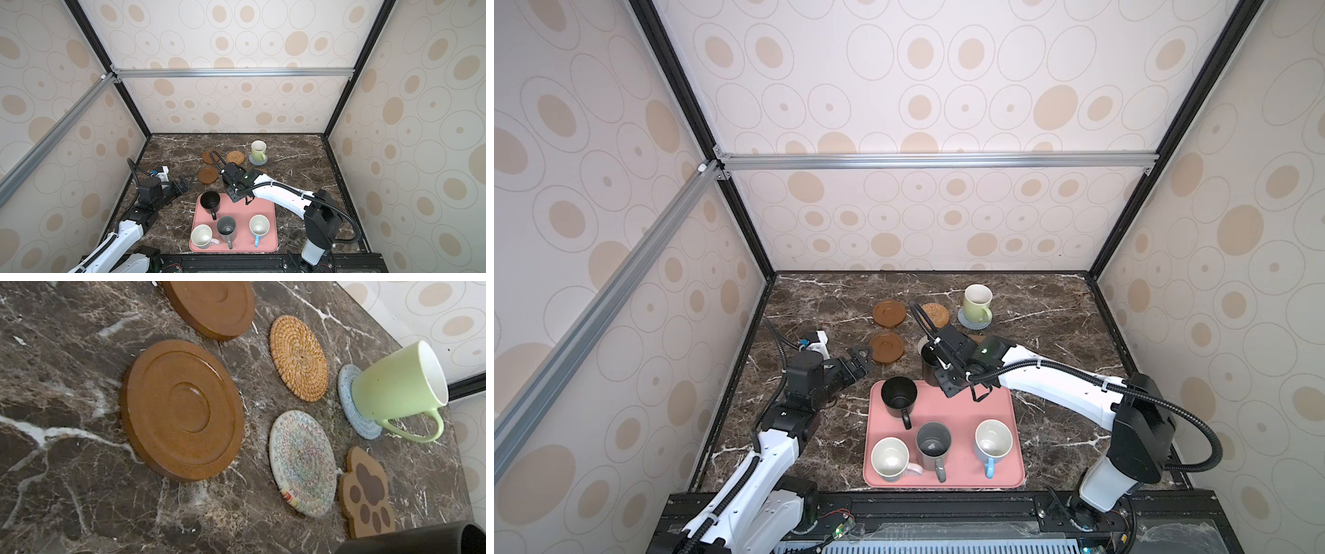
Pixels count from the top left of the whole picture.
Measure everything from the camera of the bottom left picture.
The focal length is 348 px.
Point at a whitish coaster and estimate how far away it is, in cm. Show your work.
Position in the image: (302, 463)
Endpoints: (284, 413), (323, 515)
Apparent size = sqrt((323 - 284)**2 + (515 - 413)**2) = 109 px
Real size ~ 10.8 cm
Depth = focal length * real size / apparent size = 348 * 10.8 / 109 = 34.5 cm
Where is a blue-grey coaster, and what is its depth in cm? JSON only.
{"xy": [344, 385], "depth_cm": 48.0}
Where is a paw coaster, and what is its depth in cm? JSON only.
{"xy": [366, 496], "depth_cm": 43.4}
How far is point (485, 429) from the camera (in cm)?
82.4
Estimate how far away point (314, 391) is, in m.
0.426
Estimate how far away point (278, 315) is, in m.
0.430
